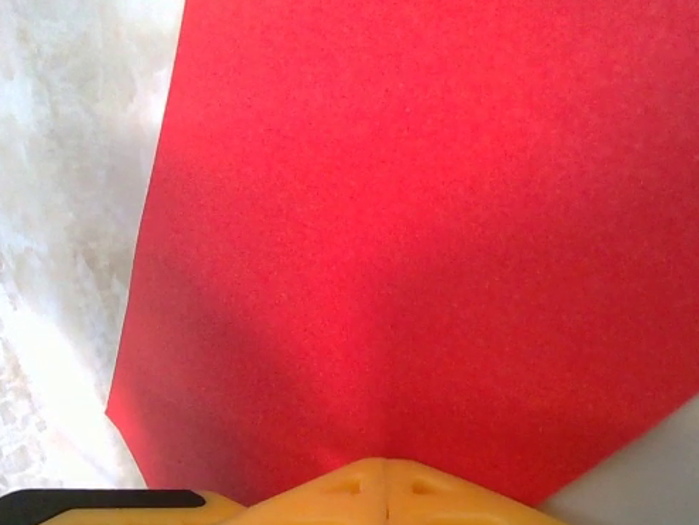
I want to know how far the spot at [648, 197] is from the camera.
Its depth is about 2.1 in.
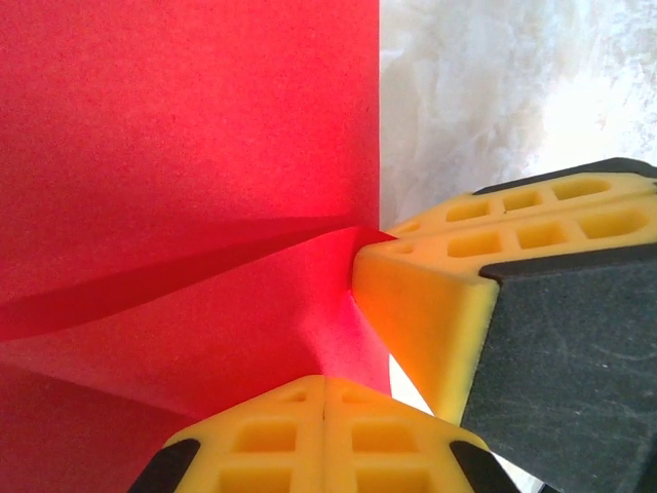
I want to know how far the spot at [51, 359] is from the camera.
Its depth is about 2.5 in.
